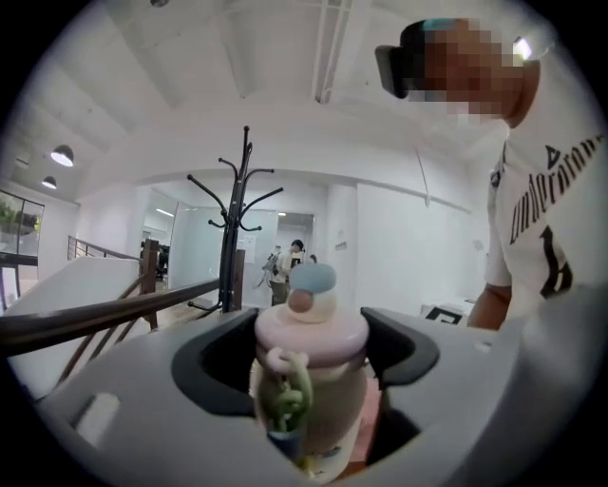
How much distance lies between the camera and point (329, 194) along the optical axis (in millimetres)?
3267

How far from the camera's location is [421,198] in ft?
5.17

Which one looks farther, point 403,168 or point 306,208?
point 306,208

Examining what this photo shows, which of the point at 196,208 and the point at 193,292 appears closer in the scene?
the point at 193,292

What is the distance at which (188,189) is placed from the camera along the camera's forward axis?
304.8cm

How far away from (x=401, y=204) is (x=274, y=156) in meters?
1.63

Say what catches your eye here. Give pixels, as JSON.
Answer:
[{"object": "drink bottle", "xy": [313, 376]}, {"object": "green looped charm", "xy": [285, 399]}]

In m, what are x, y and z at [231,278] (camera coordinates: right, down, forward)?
(-0.290, 0.144, 0.513)

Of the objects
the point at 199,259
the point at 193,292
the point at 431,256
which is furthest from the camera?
the point at 199,259

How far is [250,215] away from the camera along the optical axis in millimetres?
3413

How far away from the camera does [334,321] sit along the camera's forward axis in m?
0.09

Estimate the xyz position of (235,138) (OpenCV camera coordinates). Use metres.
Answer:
(-0.917, -1.337, 1.516)

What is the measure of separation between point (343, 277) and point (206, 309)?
5.453 feet

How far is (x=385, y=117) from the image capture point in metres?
1.56

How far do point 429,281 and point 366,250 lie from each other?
103.5 centimetres

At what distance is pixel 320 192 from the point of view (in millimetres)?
3491

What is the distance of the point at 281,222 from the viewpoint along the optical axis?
369.1 cm

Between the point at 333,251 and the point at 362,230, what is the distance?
40.21 inches
